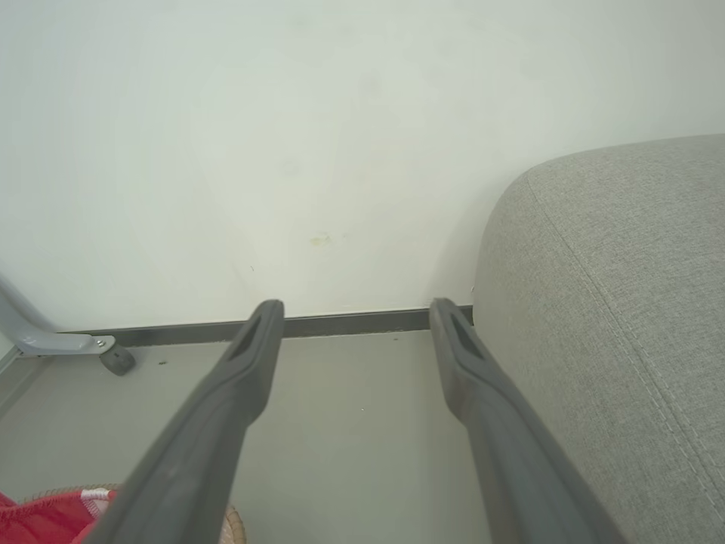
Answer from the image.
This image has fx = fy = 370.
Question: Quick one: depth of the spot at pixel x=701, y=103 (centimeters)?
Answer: 41.5

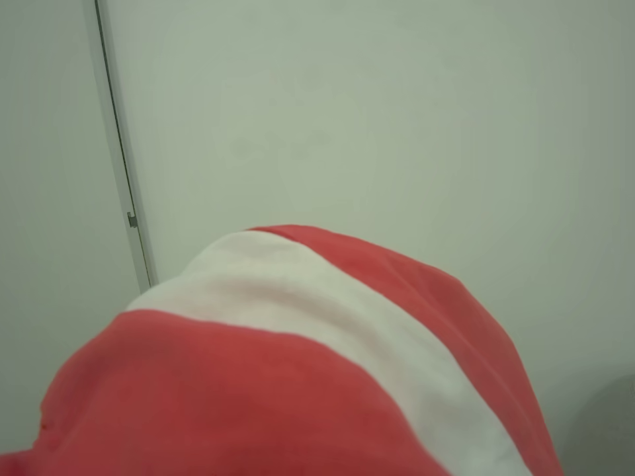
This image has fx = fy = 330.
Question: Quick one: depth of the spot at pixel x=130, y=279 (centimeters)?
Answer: 76.5

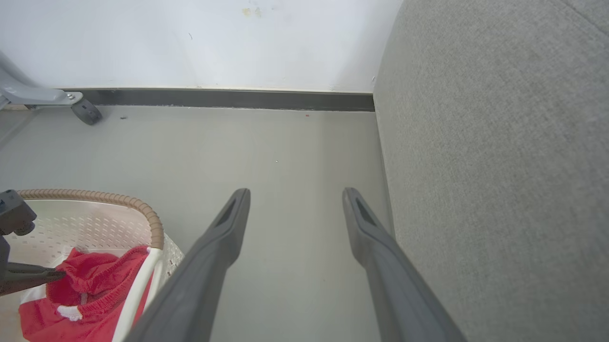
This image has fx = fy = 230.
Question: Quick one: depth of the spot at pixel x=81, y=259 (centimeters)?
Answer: 30.4

